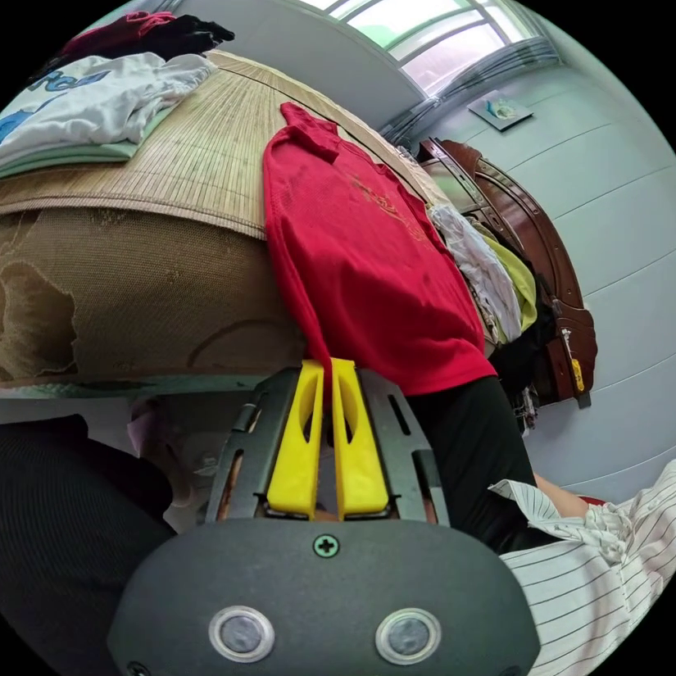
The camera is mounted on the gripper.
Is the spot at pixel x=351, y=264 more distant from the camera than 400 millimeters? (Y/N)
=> N.
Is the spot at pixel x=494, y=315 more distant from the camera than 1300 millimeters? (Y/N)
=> N.
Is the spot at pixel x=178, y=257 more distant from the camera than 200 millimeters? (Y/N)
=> N.
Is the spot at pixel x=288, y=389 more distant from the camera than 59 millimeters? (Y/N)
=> Y.
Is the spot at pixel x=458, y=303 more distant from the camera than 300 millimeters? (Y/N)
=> Y.
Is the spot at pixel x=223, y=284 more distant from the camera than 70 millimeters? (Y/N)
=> Y.
